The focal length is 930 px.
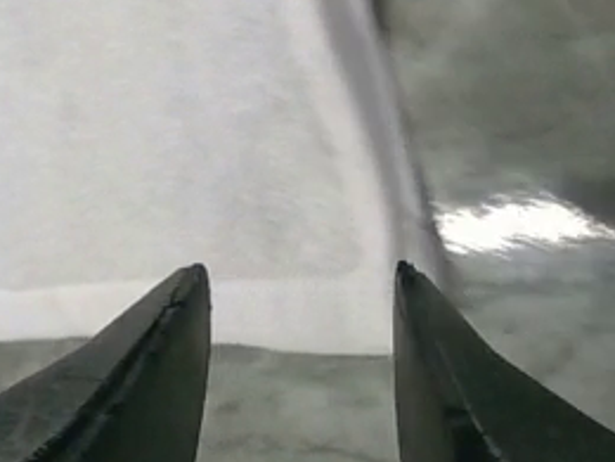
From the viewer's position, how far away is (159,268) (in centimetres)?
23.1

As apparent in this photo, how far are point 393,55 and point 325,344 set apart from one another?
6.9cm

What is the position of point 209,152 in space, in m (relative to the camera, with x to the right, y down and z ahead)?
(-0.022, -0.018, 0.207)

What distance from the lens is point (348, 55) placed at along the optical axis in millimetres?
178

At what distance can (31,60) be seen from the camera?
0.227 m

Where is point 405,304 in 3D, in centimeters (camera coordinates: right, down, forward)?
(1.4, 1.0, 12.9)

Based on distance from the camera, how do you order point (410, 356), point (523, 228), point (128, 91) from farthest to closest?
point (128, 91), point (523, 228), point (410, 356)

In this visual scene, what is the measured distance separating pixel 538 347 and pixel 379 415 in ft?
0.147

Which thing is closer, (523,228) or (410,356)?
(410,356)

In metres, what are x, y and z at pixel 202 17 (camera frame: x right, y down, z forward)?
(-0.022, -0.045, 0.195)

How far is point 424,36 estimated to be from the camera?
169mm

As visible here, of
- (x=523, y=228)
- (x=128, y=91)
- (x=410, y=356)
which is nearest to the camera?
(x=410, y=356)

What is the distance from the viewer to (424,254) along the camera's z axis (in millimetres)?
186

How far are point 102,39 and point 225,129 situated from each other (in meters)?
0.037

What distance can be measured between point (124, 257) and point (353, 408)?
70 millimetres

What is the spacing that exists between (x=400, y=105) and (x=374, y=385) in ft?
0.211

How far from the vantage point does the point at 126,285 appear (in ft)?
0.791

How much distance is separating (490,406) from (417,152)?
0.308 feet

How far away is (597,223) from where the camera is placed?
6.42 inches

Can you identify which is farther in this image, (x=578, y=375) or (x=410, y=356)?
(x=578, y=375)

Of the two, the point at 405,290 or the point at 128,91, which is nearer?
the point at 405,290

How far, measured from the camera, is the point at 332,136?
0.187 m

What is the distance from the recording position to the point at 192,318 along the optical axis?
131 millimetres
